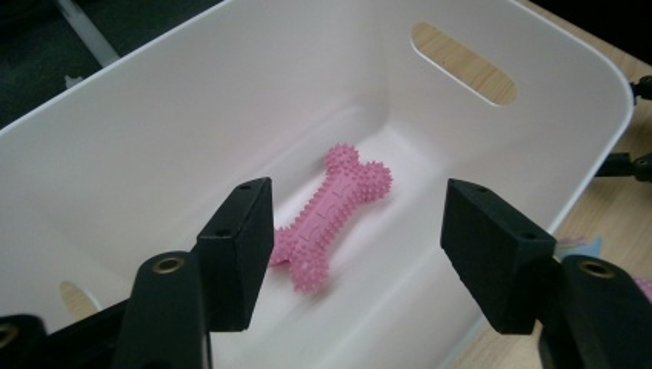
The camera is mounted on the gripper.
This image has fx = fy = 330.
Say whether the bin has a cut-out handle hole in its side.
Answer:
Yes, the bin has an oval cut-out handle hole in its side.
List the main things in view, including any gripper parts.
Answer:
Pink bone toy, white bin, black gripper fingers, wooden surface
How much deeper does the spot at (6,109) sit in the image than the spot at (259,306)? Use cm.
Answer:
The spot at (6,109) sits 87.9cm further back.
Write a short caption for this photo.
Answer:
A robot gripper hovers over a pink spiked bone toy in a white bin.
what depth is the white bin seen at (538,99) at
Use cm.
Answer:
Approximately 19.5cm.
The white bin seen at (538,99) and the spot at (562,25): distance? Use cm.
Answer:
It comes to 28.8cm.
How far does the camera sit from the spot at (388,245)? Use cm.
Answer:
Its depth is about 26.7cm.
